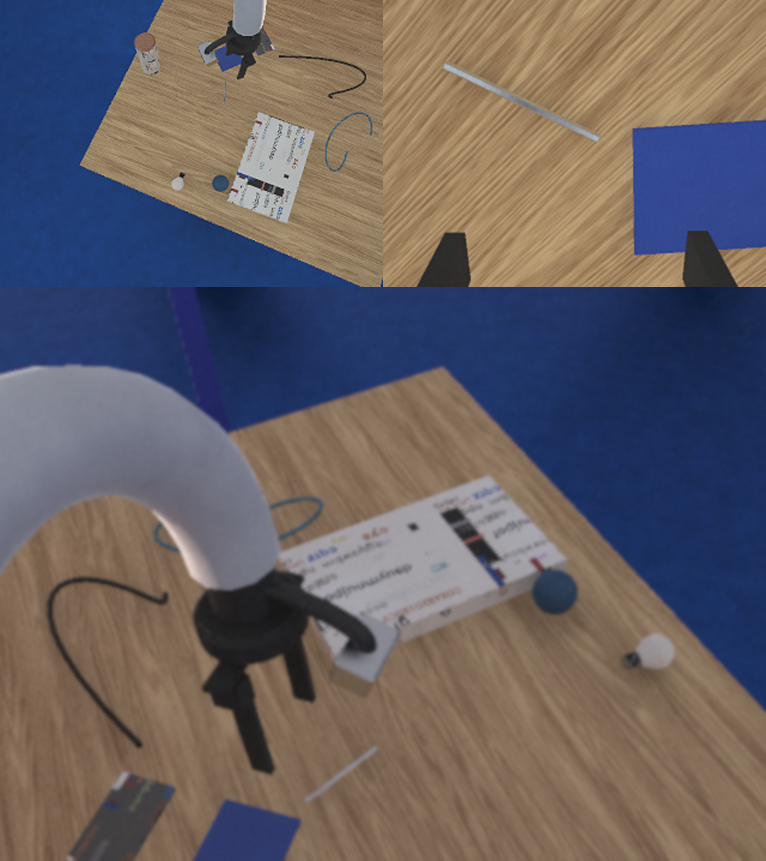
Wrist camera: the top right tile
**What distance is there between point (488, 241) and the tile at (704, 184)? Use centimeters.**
11.3 centimeters.

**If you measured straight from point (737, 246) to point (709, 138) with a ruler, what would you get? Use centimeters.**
6.3 centimeters.

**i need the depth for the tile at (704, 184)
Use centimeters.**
19.8 centimeters.

